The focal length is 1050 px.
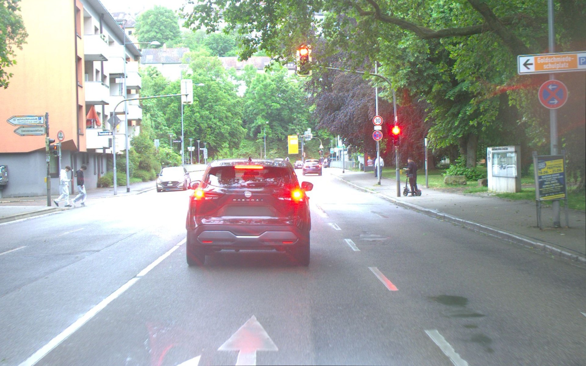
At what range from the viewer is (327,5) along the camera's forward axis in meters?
34.7

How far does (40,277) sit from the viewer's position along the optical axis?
14.6 m

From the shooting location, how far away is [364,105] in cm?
7676

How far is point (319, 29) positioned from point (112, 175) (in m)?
32.8

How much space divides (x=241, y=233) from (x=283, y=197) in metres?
0.76

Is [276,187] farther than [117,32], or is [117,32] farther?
[117,32]

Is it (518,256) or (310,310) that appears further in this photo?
(518,256)

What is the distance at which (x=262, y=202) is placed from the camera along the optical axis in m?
14.4

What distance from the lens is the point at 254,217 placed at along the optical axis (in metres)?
14.6

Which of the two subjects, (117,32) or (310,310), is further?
(117,32)

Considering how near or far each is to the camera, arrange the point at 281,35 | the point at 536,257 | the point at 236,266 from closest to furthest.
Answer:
the point at 236,266 → the point at 536,257 → the point at 281,35

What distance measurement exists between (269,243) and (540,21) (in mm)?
20647

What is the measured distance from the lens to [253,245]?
47.6 feet

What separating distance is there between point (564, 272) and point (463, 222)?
1256cm

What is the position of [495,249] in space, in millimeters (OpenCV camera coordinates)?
(3724, 1271, 19048)

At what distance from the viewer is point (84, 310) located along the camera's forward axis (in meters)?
10.9

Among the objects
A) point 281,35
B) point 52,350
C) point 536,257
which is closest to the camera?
point 52,350

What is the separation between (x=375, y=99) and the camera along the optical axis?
76676 millimetres

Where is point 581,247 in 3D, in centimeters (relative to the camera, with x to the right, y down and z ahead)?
(496, 116, 1785)

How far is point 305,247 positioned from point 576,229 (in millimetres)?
8699

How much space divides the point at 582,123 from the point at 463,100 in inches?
1027

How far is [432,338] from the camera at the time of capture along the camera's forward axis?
30.4ft

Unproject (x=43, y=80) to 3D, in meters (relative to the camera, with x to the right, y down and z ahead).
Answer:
(-13.29, -5.29, 56.19)
